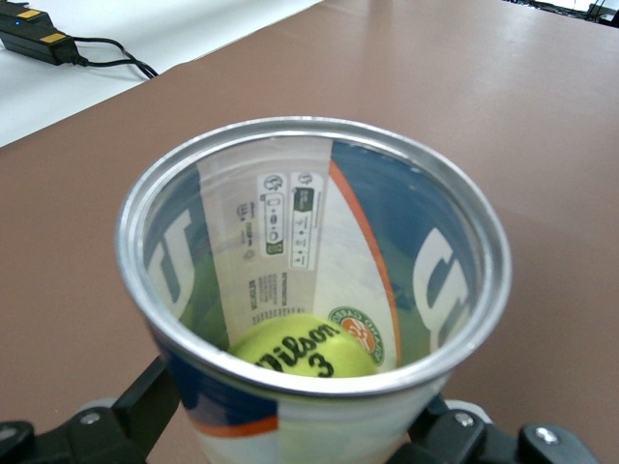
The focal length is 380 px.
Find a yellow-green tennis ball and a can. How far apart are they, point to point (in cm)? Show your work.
Yellow-green tennis ball: pixel (306, 345), depth ≈ 18.2 cm
Can: pixel (338, 219), depth ≈ 15.9 cm
Difference in the image plane ≈ 6.2 cm
Depth difference = 18.2 - 15.9 = 2.3 cm
Distance = sqrt(difference in the image plane^2 + depth difference^2) = sqrt(6.2^2 + 2.3^2) = 6.6 cm
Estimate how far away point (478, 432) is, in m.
0.099
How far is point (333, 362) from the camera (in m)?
0.178
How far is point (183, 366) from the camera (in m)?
0.090
